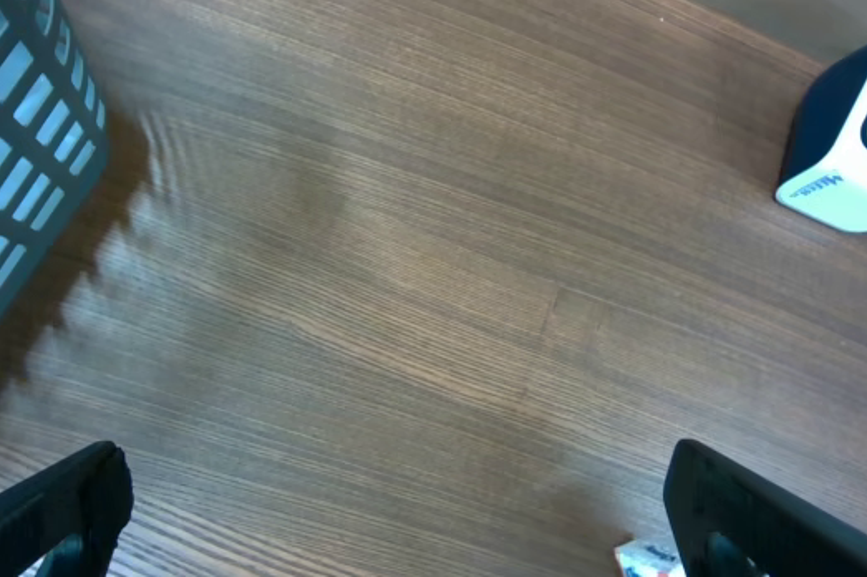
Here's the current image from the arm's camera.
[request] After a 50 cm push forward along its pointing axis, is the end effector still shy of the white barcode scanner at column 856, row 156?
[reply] Nope.
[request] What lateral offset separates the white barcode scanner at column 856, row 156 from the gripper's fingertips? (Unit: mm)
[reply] Best guess: 319 mm right.
